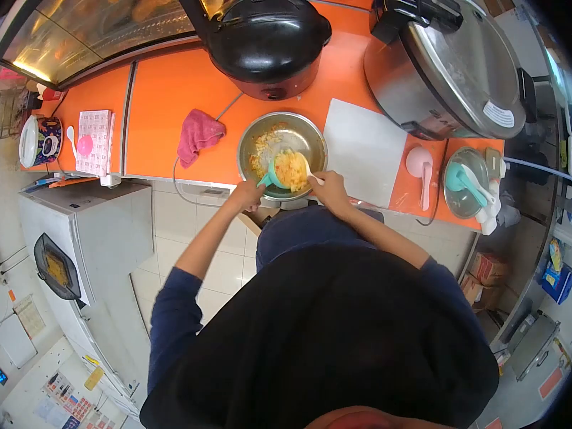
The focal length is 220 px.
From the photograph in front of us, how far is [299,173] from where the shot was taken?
59.0 centimetres

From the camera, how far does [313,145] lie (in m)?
0.584

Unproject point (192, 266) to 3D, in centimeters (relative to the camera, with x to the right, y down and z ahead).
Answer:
(-17.5, 9.9, 38.0)

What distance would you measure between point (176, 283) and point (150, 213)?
1472mm

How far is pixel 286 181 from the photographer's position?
58.3 cm

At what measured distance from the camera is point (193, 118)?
600mm

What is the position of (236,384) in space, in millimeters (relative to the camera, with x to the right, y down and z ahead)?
(-63, 235, 231)

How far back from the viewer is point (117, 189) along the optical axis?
1.267 m

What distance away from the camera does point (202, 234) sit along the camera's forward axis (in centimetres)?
40.2

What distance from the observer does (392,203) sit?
0.635 meters

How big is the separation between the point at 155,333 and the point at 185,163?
1.707 feet

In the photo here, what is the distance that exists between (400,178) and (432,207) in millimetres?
183

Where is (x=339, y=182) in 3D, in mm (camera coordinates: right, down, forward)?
(116, -69, 458)

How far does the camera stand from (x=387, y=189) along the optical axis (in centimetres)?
62.5

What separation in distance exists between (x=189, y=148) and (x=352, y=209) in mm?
501

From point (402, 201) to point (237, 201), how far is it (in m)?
0.509

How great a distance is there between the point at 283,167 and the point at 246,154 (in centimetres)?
11.2

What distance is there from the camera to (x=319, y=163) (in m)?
0.575
